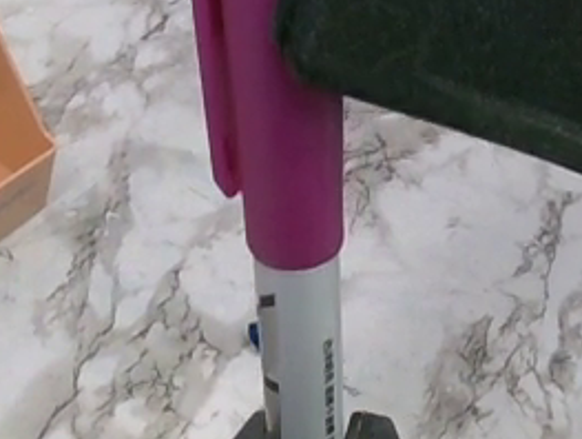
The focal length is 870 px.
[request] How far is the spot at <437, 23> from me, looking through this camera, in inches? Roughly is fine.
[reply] 3 in.
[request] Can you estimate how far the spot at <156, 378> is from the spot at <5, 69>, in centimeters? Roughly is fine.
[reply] 15 cm.
